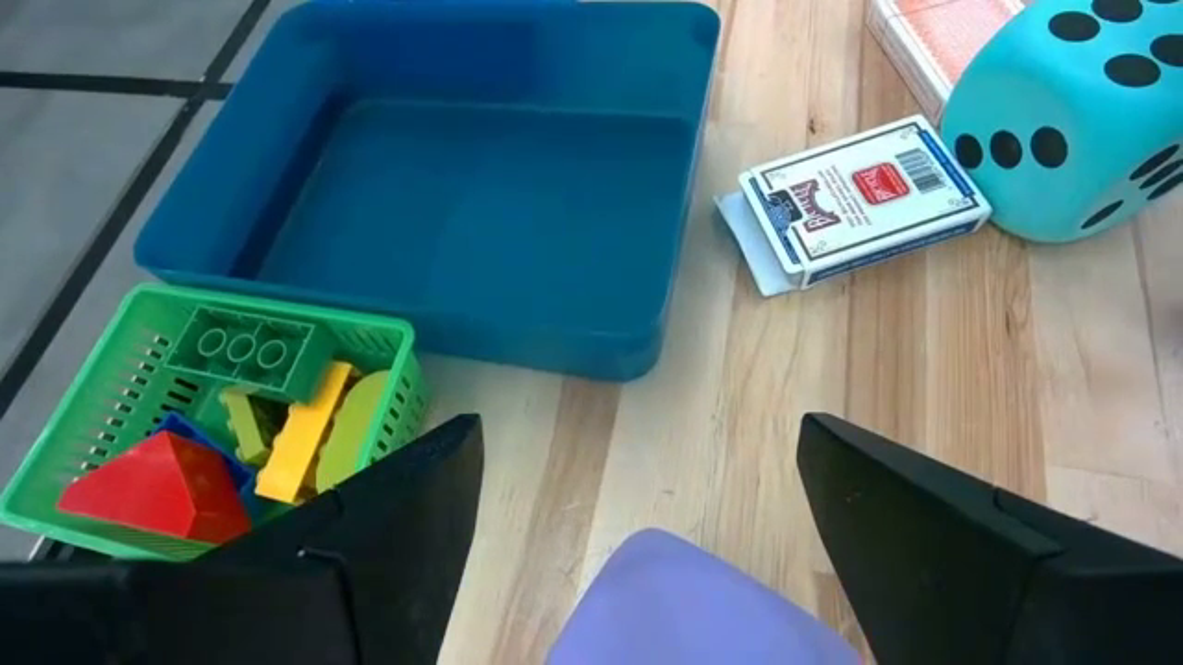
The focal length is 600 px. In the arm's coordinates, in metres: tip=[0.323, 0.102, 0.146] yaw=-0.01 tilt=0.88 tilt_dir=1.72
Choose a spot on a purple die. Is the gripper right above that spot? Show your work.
Purple die: pixel (712, 601)
Going straight down, the gripper lands at: (697, 571)
Gap right in the picture: about 0.007 m
Gap up in the picture: about -0.020 m
Picture right, in the arm's axes = (cos(yaw), sin(yaw)) = (cos(-0.01), sin(-0.01)) = (1.000, -0.010)
Picture up, in the arm's axes = (-sin(yaw), cos(yaw)) = (0.010, 1.000)
Move = gap right * picture right + gap up * picture up = 0.007 * (1.000, -0.010) + (-0.020) * (0.010, 1.000) = (0.007, -0.020) m
Target = tip + move = (0.323, 0.102) + (0.007, -0.020) = (0.330, 0.082) m
Distance to move = sqrt(0.007^2 + (-0.020)^2) = 0.021 m
Lined up (within 0.02 m)? 0.021 >= 0.02, so no
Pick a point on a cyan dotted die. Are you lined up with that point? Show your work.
Cyan dotted die: pixel (1093, 111)
Going straight down, the gripper lands at: (697, 571)
Gap right in the picture: about 0.161 m
Gap up in the picture: about 0.141 m
Picture right, in the arm's axes = (cos(yaw), sin(yaw)) = (cos(-0.01), sin(-0.01)) = (1.000, -0.010)
Picture up, in the arm's axes = (-sin(yaw), cos(yaw)) = (0.010, 1.000)
Move = gap right * picture right + gap up * picture up = 0.161 * (1.000, -0.010) + 0.141 * (0.010, 1.000) = (0.162, 0.139) m
Target = tip + move = (0.323, 0.102) + (0.162, 0.139) = (0.485, 0.241) m
Distance to move = sqrt(0.162^2 + 0.139^2) = 0.213 m
Lined up (within 0.02 m)? 0.213 >= 0.02, so no
